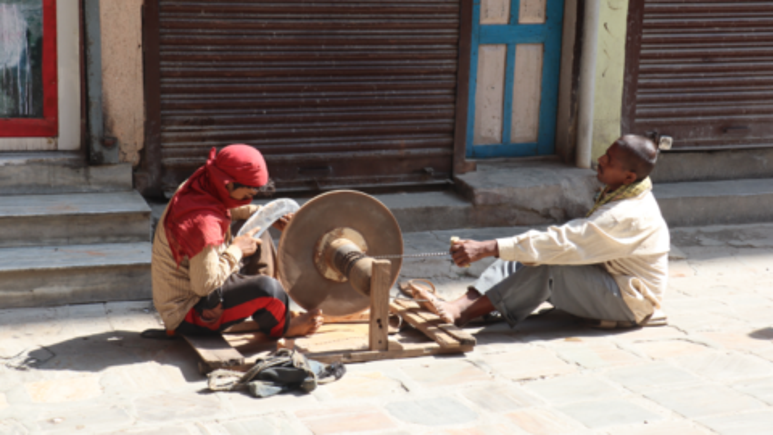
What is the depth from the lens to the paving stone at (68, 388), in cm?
403.5
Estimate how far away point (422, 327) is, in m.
4.79
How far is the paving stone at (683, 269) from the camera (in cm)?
638.5
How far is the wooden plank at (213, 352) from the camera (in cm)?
429.7
